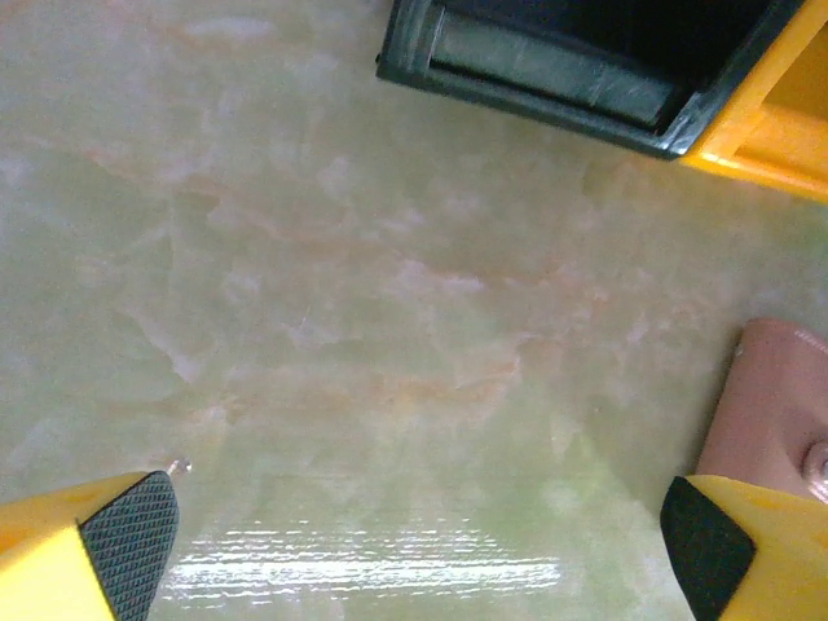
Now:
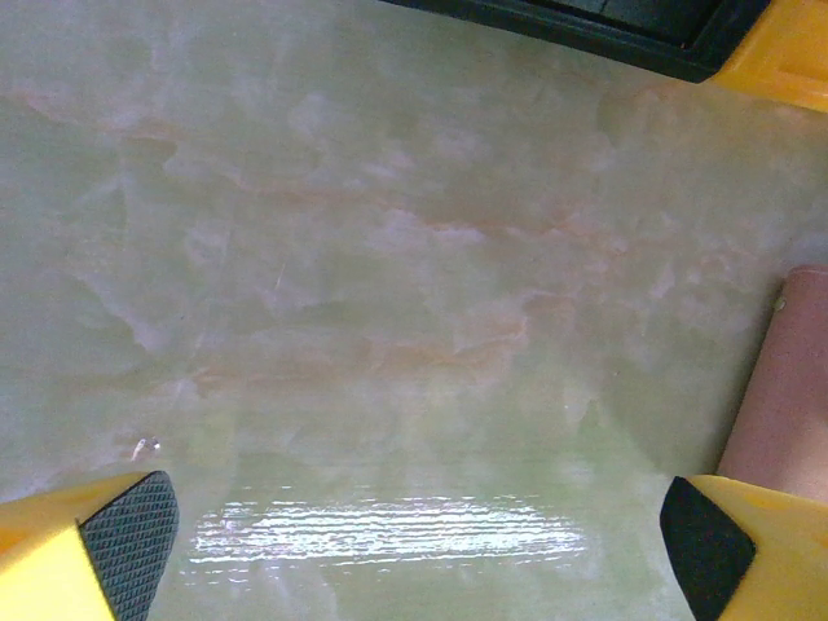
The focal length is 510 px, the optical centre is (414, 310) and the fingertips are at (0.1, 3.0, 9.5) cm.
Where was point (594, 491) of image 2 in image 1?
[577, 516]
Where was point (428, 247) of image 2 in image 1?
[435, 293]
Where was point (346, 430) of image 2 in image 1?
[358, 456]
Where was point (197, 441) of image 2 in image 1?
[224, 464]
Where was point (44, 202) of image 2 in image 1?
[101, 246]
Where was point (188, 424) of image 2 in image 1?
[217, 448]
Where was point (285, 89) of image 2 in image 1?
[316, 153]
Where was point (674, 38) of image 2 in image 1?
[648, 125]
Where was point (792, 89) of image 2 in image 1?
[747, 170]
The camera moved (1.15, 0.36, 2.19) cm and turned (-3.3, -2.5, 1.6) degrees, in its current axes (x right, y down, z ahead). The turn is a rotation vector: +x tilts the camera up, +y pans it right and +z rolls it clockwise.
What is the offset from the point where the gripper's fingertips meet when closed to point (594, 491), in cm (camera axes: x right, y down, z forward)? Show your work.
Same point in image 1: (577, 516)
Lens distortion: small
With the camera's turn undone = (577, 516) rotated by (3.3, 2.5, -1.6) degrees = (603, 481)
Parallax in y = 481 − 491 = -10 px
Pixels from centre = 481 − 310 = 171 px
Depth = (focal length × move down − pixels from centre × move ahead) / parallax = (510 × 0.36 − 171 × 2.19) / (-10) = (183.6 − 374.49) / (-10) = -190.89 / (-10) = 19.1 cm
Right of the camera = (x − centre x) × depth / focal length = (594 − 414) × 19.1 / 510 = 6.7 cm
Down from the camera = (y − centre y) × depth / focal length = (491 − 310) × 19.1 / 510 = 6.8 cm
Offset = (right, down, depth) − fingertips = (6.7, 6.8, 19.1) − (0.1, 3.0, 9.5) = (6.6, 3.8, 9.6) cm
If I closed now, would that point be between the fingertips? no
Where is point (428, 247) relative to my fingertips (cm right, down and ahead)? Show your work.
Same point in image 1: (435, 293)
Lens distortion: small
With the camera's turn undone = (435, 293) rotated by (3.3, 2.5, -1.6) degrees = (457, 263)
Parallax in x = 457 − 428 = 29 px
Pixels from centre = 457 − 414 = 43 px
Depth = (focal length × move right − pixels from centre × move ahead) / parallax = (510 × 1.15 − 43 × 2.19) / 29 = (586.5 − 94.17) / 29 = 492.33 / 29 = 17.0 cm
Right of the camera = (x − centre x) × depth / focal length = (428 − 414) × 17.0 / 510 = 0.5 cm
Down from the camera = (y − centre y) × depth / focal length = (247 − 310) × 17.0 / 510 = -2.1 cm
Offset = (right, down, depth) − fingertips = (0.5, -2.1, 17.0) − (0.1, 3.0, 9.5) = (0.4, -5.1, 7.5) cm
If I closed now, would that point be between the fingertips? no
